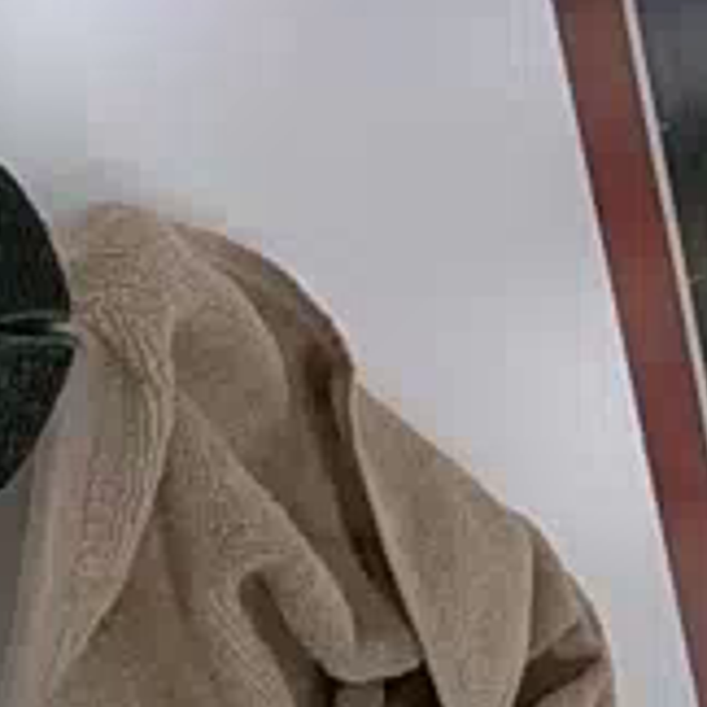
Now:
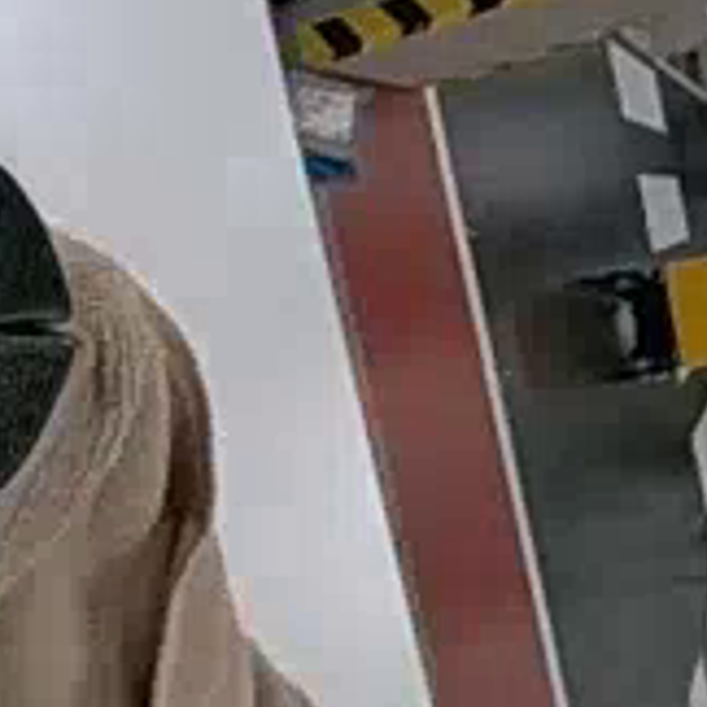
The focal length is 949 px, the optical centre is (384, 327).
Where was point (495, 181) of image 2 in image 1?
[688, 75]
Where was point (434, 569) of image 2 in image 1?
hidden
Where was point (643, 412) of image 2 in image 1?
out of view
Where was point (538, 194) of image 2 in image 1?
out of view
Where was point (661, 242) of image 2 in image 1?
out of view
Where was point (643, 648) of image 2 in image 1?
out of view
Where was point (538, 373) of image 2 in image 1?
out of view
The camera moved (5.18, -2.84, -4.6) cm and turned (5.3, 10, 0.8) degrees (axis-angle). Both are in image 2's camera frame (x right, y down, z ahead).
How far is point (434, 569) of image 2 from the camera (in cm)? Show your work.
In image 1: hidden, so can't triangulate
Depth ~ 261.1 cm
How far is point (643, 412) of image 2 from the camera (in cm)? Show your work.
In image 1: out of view, so can't triangulate
Depth ~ 534.7 cm
